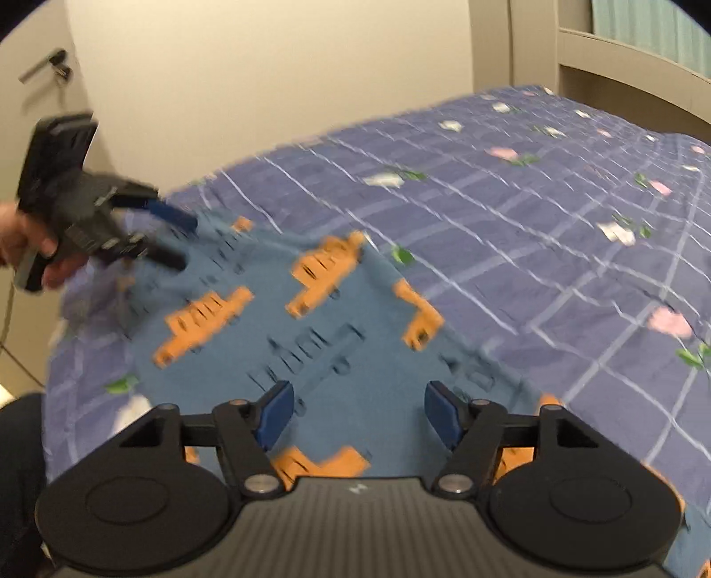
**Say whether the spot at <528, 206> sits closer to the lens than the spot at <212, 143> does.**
Yes

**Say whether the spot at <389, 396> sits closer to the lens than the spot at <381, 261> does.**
Yes

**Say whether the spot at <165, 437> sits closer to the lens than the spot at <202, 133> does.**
Yes

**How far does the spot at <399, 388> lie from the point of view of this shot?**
18.9 cm

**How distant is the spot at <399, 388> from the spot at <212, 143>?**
126.5 cm

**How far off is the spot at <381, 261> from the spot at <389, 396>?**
10.5 cm

